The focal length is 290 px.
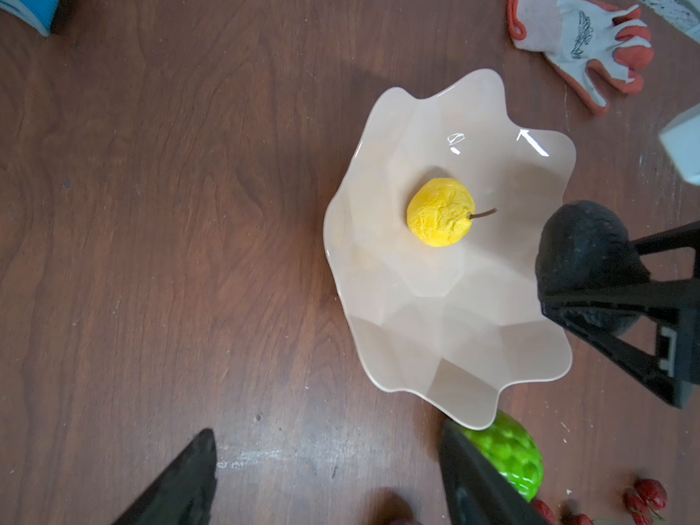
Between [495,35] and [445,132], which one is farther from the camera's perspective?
[495,35]

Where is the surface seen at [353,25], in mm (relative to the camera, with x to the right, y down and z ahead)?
(2, -198, 268)

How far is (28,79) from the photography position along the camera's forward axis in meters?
0.18

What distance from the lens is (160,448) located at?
7.99 inches

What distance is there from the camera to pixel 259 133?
23.5 cm

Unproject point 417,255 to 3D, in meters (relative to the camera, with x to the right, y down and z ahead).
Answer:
(0.061, -0.005, 0.280)

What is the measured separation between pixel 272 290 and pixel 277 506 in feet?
0.54

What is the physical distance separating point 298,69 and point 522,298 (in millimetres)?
274

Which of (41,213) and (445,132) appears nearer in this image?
(41,213)

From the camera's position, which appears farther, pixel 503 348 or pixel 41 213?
pixel 503 348

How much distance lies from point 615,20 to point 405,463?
0.54 m

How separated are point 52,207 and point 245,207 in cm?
12.4

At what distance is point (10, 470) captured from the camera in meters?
0.17

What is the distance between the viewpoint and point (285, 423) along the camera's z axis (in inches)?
9.32

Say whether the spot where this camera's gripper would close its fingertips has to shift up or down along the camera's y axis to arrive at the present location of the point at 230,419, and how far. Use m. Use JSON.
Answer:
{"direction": "down", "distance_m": 0.062}

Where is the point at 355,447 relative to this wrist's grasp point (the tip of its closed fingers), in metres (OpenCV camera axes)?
(0.011, 0.101, 0.166)

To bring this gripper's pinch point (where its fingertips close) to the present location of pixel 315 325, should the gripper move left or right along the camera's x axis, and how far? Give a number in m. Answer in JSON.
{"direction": "left", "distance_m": 0.023}

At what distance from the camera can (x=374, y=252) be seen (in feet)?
0.85

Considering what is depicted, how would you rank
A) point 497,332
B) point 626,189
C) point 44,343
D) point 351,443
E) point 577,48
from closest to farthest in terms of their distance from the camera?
point 44,343 < point 351,443 < point 497,332 < point 577,48 < point 626,189

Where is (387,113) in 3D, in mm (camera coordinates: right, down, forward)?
(26, -99, 215)

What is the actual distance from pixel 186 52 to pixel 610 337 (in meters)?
0.34

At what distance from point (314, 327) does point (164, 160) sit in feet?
0.55

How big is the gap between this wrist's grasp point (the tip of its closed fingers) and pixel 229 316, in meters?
0.16

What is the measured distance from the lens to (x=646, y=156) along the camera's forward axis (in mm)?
422

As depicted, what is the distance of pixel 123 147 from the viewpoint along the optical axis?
200 millimetres

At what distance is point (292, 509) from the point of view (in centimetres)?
23.7

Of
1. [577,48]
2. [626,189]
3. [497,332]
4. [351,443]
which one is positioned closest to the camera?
[351,443]
